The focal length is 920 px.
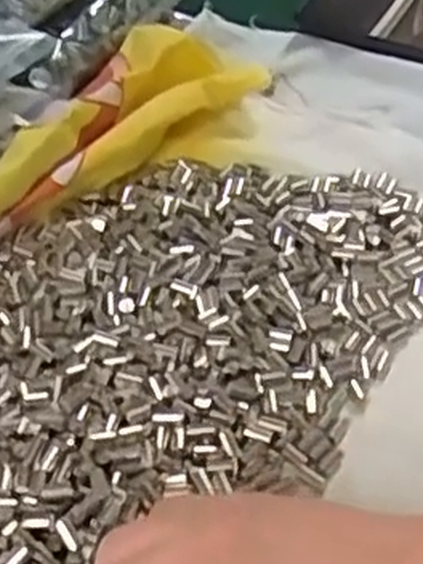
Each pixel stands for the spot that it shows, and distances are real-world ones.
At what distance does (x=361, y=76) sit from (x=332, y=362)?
0.731 feet

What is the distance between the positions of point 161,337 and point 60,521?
0.285ft

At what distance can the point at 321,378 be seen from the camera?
1.226 feet

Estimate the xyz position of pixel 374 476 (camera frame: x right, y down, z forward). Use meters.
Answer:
(0.060, 0.072, 0.342)

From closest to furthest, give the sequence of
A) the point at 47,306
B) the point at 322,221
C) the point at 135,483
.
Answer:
the point at 135,483 → the point at 47,306 → the point at 322,221

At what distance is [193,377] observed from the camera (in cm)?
36.7

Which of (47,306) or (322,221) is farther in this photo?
(322,221)

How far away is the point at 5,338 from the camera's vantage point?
391 millimetres

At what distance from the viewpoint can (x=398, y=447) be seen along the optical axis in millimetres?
350

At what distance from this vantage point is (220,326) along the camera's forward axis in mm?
387

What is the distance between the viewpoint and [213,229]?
1.421 feet

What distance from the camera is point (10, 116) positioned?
0.438 metres

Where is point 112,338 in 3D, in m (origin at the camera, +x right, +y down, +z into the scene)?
(-0.039, 0.023, 0.378)

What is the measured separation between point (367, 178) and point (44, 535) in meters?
0.233

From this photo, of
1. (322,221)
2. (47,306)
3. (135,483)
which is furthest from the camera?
(322,221)

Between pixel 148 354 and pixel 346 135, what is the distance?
182 millimetres

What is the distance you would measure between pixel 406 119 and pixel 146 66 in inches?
5.61

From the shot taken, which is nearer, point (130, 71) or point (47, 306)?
point (47, 306)

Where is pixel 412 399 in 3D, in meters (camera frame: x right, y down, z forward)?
(0.080, 0.047, 0.366)

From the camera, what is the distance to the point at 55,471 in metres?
0.339

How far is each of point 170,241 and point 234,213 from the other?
1.50 inches

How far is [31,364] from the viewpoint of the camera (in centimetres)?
37.9
